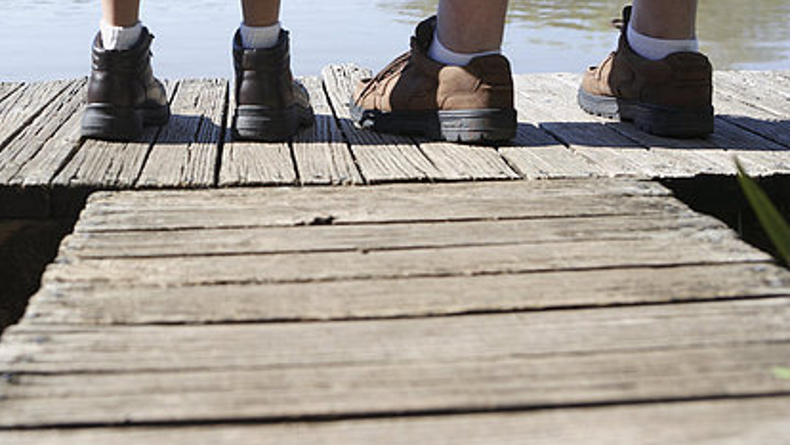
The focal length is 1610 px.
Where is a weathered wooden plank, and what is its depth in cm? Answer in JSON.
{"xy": [413, 264], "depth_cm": 196.4}
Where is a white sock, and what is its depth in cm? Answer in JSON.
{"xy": [453, 56], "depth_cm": 259.0}
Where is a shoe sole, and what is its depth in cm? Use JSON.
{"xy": [443, 125], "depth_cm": 256.4}
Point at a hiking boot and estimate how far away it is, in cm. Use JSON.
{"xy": [437, 96], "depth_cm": 258.6}
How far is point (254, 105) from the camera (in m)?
2.581
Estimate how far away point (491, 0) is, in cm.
256.5
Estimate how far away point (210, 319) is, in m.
1.831
